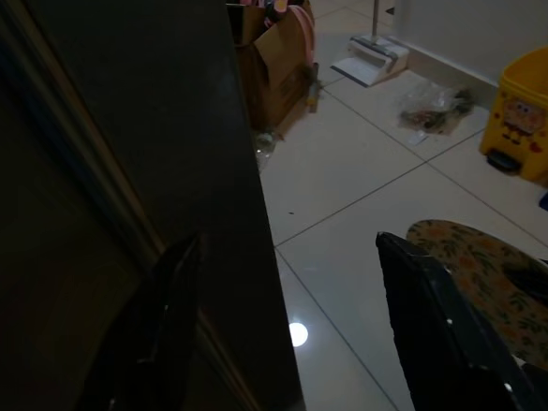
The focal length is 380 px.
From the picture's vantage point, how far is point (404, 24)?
113.2cm

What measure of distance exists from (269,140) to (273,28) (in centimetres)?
27.5

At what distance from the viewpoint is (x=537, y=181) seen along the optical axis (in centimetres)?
89.6

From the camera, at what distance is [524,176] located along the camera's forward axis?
0.907m

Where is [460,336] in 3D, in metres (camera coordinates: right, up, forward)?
(0.034, -0.024, 0.070)

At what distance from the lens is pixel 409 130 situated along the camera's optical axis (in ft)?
3.400

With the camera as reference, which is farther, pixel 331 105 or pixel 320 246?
pixel 331 105

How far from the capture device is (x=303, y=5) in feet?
3.255

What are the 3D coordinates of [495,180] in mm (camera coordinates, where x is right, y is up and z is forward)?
(537, 61, 913)

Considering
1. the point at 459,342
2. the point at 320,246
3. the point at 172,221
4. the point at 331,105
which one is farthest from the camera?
the point at 331,105

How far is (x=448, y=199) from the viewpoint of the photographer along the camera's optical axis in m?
0.888

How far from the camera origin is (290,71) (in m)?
1.001

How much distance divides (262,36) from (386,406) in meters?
0.802

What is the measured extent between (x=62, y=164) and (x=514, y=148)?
1.028 metres

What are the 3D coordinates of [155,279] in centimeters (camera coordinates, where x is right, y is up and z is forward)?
(-2.7, -1.7, 8.4)

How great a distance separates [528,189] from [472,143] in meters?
0.182

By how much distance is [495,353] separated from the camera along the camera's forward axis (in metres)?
0.067

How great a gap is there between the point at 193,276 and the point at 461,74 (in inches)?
46.74

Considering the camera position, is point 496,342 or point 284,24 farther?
point 284,24

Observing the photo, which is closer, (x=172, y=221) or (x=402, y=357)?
(x=402, y=357)

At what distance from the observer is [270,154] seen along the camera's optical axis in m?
1.014

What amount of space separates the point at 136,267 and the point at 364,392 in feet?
2.104

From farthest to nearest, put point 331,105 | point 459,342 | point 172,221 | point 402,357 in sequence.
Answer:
point 331,105, point 172,221, point 402,357, point 459,342
